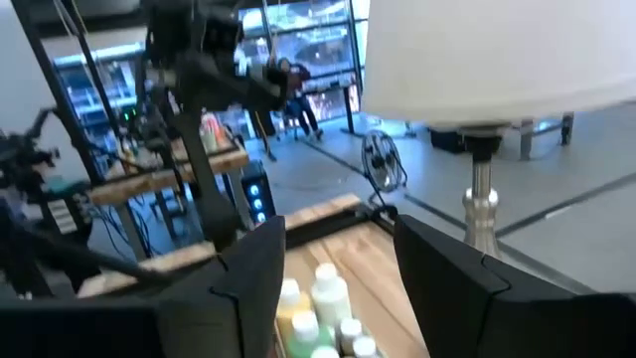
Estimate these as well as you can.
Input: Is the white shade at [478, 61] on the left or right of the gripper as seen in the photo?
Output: For the white shade at [478, 61], it's right.
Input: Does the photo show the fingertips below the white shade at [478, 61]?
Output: Yes.
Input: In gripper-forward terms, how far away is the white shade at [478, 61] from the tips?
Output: About 5.6 inches, forward only.
